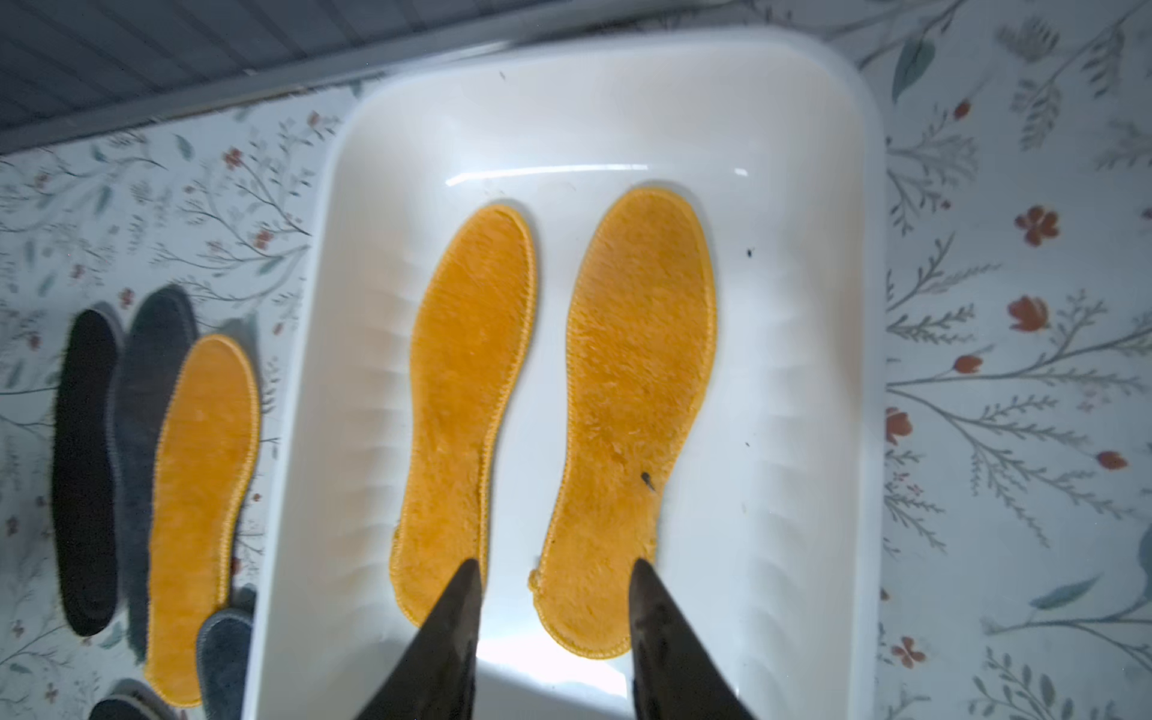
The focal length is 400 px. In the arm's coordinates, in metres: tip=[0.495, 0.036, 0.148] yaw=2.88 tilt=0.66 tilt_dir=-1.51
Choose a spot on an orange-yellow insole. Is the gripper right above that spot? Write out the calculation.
Orange-yellow insole: pixel (642, 313)
Spot straight below the gripper: (613, 497)
Error right in the picture: about 0.016 m
Error up in the picture: about 0.089 m
Picture right, in the arm's axes = (cos(yaw), sin(yaw)) = (cos(2.88), sin(2.88)) = (-0.966, 0.259)
Picture up, in the arm's axes = (-sin(yaw), cos(yaw)) = (-0.259, -0.966)
Move = error right * picture right + error up * picture up = 0.016 * (-0.966, 0.259) + 0.089 * (-0.259, -0.966) = (-0.039, -0.082) m
New position = tip + move = (0.495, 0.036) + (-0.039, -0.082) = (0.456, -0.046) m
Distance to move = sqrt((-0.039)^2 + (-0.082)^2) = 0.091 m
Lined up (within 0.02 m)? 0.091 >= 0.02, so no
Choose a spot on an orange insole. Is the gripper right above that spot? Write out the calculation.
Orange insole: pixel (210, 436)
Spot straight below the gripper: (613, 497)
Error right in the picture: about -0.284 m
Error up in the picture: about 0.022 m
Picture right, in the arm's axes = (cos(yaw), sin(yaw)) = (cos(2.88), sin(2.88)) = (-0.966, 0.259)
Picture up, in the arm's axes = (-sin(yaw), cos(yaw)) = (-0.259, -0.966)
Move = error right * picture right + error up * picture up = -0.284 * (-0.966, 0.259) + 0.022 * (-0.259, -0.966) = (0.269, -0.095) m
New position = tip + move = (0.495, 0.036) + (0.269, -0.095) = (0.764, -0.059) m
Distance to move = sqrt(0.269^2 + (-0.095)^2) = 0.285 m
Lined up (within 0.02 m)? 0.285 >= 0.02, so no
